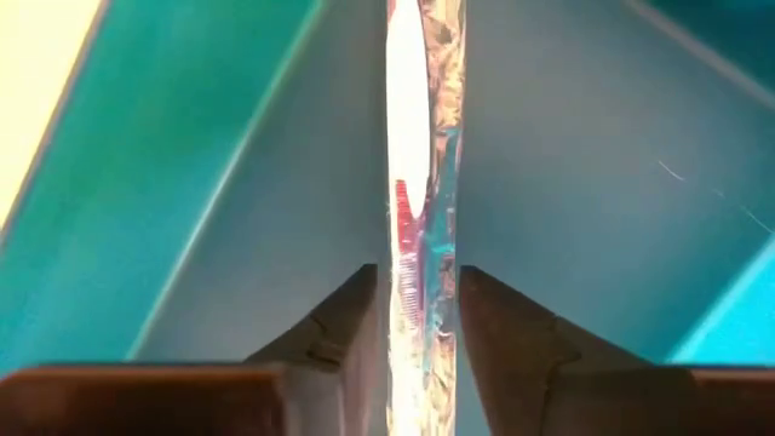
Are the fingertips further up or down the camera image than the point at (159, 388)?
up
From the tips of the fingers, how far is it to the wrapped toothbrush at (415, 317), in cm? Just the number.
1.5
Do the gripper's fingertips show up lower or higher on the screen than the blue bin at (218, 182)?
lower
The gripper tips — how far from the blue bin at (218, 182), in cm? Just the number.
7.5
